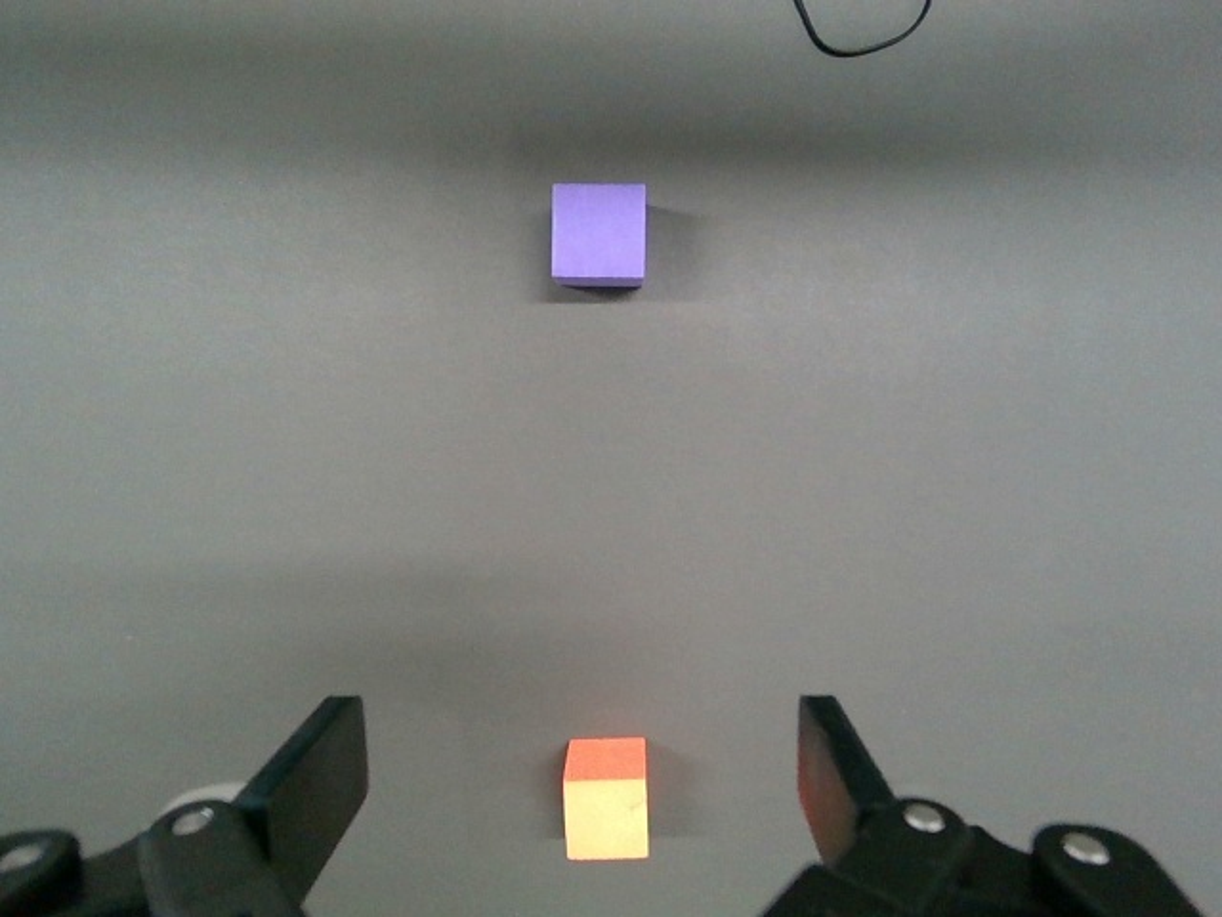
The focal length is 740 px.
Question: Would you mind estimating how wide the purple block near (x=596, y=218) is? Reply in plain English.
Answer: The purple block near (x=596, y=218) has a width of 6 cm.

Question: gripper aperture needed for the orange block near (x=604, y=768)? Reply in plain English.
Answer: Width-wise, the orange block near (x=604, y=768) comes in at 6 cm.

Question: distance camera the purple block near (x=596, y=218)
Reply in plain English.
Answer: The camera's distance to the purple block near (x=596, y=218) comes out to 48 cm.

